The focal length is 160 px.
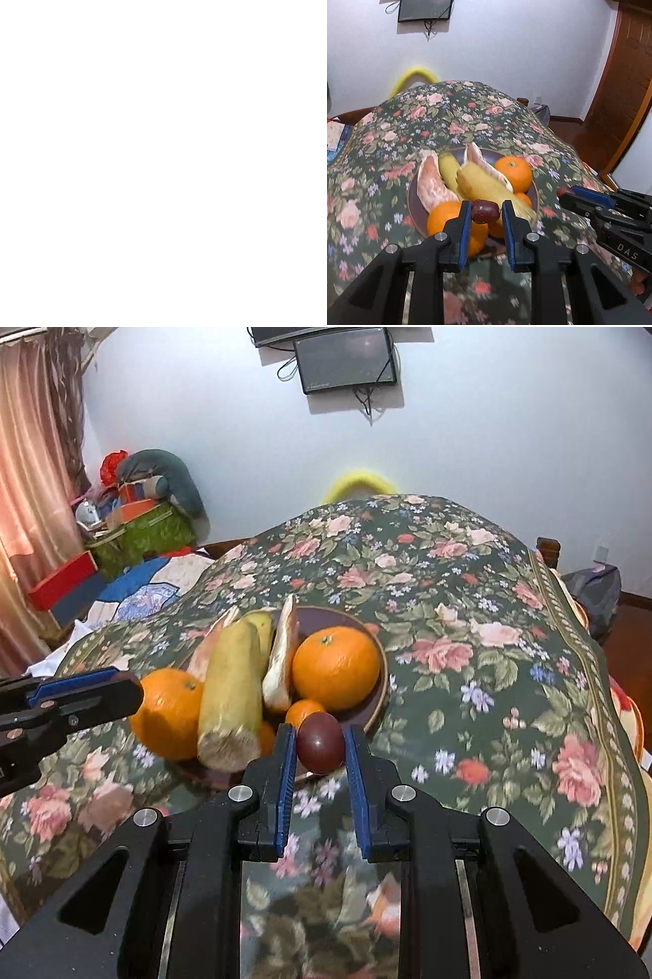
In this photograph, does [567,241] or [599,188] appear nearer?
[567,241]

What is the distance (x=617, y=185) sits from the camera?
1081 mm

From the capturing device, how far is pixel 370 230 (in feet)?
0.534

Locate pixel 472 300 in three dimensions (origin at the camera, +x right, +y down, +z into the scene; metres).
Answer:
(-0.018, 0.148, 0.130)

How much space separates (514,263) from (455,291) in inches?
5.25

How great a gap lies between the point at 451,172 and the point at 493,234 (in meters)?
0.104

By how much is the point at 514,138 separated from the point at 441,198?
10.12 inches

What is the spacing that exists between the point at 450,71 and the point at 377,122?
101.5 centimetres

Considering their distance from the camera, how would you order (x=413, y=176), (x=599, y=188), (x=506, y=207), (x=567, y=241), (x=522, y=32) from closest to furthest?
(x=506, y=207) < (x=567, y=241) < (x=413, y=176) < (x=599, y=188) < (x=522, y=32)

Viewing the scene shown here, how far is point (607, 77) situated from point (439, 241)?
2.345m

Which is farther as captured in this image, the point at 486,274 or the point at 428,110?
the point at 428,110

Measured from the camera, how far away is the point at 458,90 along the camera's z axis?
0.553m

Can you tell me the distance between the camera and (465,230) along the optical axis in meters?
0.084

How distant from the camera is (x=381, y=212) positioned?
7.43 inches

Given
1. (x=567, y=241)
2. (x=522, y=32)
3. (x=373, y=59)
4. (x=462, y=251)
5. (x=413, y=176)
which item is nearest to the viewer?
(x=462, y=251)

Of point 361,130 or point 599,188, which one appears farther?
point 361,130

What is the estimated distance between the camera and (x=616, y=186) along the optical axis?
1.072m

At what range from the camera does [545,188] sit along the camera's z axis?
0.276 m

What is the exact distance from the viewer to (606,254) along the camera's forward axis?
18.3cm

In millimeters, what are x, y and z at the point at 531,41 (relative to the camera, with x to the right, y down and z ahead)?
(395, -1129, 1197)

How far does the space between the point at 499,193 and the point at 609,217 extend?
11.6cm

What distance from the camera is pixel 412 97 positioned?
19.45 inches

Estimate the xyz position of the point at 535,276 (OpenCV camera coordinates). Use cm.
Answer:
(1.8, 4.5, 5.1)
